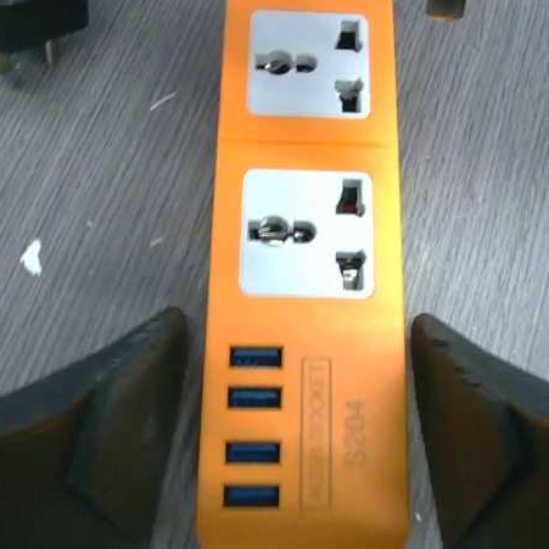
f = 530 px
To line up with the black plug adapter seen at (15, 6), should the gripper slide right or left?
left
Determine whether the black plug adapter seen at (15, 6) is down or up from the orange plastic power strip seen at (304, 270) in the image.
up
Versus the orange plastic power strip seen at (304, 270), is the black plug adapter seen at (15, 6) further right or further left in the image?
left
